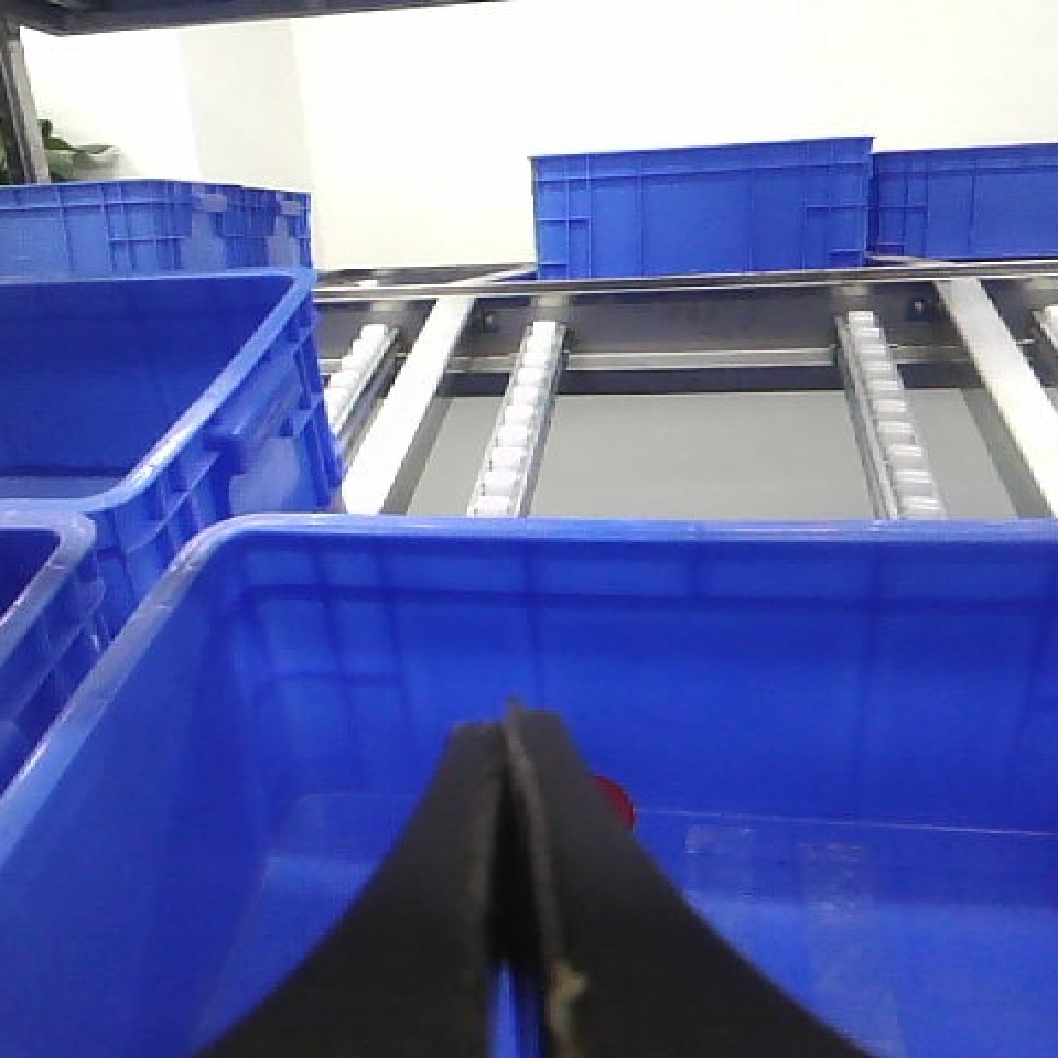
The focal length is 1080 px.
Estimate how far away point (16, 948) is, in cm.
32.7
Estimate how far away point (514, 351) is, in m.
1.07
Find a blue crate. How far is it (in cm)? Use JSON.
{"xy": [748, 208], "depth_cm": 133.3}
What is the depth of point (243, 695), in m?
0.48
